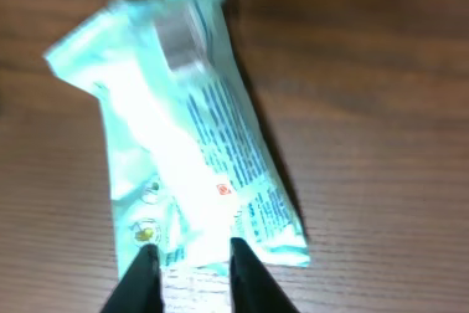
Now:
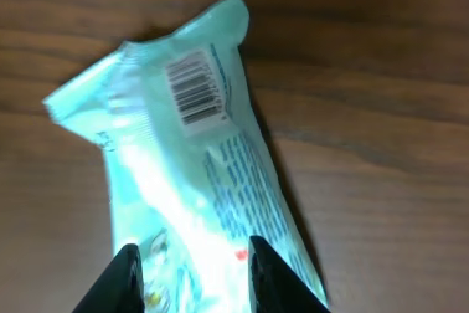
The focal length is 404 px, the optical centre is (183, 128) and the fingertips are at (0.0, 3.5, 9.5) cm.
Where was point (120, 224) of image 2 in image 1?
[116, 171]
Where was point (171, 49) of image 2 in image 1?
[158, 2]
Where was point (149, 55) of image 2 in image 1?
[138, 9]
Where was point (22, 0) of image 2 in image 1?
out of view
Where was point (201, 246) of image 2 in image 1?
[189, 185]
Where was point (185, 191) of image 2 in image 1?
[173, 134]
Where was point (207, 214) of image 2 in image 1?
[192, 153]
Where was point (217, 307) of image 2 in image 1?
[202, 238]
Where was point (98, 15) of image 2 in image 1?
out of view
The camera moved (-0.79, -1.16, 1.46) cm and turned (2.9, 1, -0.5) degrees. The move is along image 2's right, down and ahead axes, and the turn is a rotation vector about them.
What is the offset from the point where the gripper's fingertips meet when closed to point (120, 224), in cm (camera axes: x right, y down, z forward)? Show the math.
In image 1: (116, 171)
Lens distortion: small
Corrected for the turn = (116, 171) rotated by (-2.9, -1, 0.5) degrees = (108, 191)
Disparity in y = 191 - 224 = -33 px
Pixels from centre = 191 - 128 = 63 px
Depth = (focal length * move down - pixels from centre * move ahead) / disparity = (404 * (-1.16) - 63 * 1.46) / (-33) = (-468.64 - 91.98) / (-33) = -560.62 / (-33) = 17.0 cm
Right of the camera = (x - centre x) * depth / focal length = (120 - 183) * 17.0 / 404 = -2.7 cm
Down from the camera = (y - centre y) * depth / focal length = (224 - 128) * 17.0 / 404 = 4.0 cm
Offset = (right, down, depth) - fingertips = (-2.7, 4.0, 17.0) - (0.0, 3.5, 9.5) = (-2.7, 0.5, 7.5) cm
Would closing now pinch that exact spot? no
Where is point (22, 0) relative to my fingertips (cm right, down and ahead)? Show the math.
In image 1: out of view, so can't triangulate
Depth: about 16.8 cm
Right of the camera = (x - centre x) * depth / focal length = (22 - 183) * 16.8 / 404 = -6.7 cm
Down from the camera = (y - centre y) * depth / focal length = (0 - 128) * 16.8 / 404 = -5.3 cm
Offset = (right, down, depth) - fingertips = (-6.7, -5.3, 16.8) - (0.0, 3.5, 9.5) = (-6.7, -8.8, 7.3) cm
Would closing now pinch that exact spot? no
